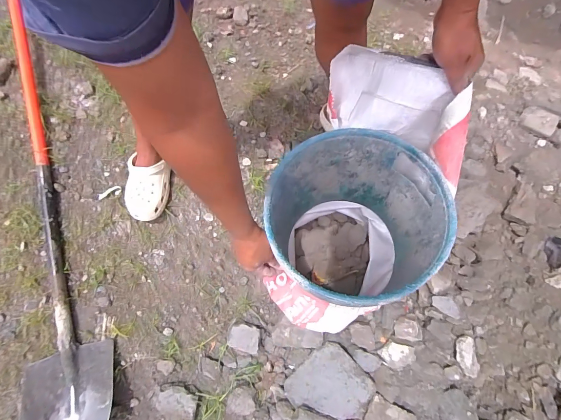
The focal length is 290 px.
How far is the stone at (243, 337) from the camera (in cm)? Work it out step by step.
Edges: (228, 335), (259, 342)
Real size ≈ 9.0 cm
Size in the image = √((259 − 228)² + (342 − 335)²) = 32 px
Distance from the camera = focal length × real size ÷ size in the image = 290 × 9.0 ÷ 32 = 81.6 cm
